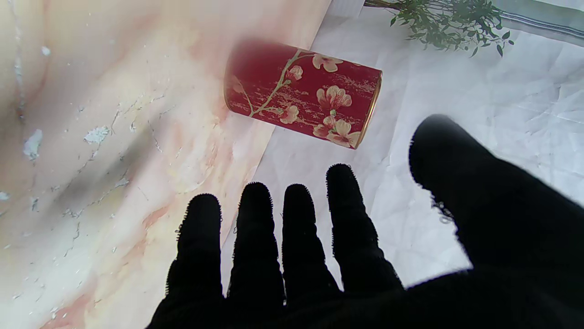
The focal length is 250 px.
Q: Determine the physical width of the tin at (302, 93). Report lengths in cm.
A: 9.5 cm.
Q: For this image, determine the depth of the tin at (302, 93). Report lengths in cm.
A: 28.1 cm.
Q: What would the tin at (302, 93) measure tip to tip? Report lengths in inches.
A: 7.3 in.
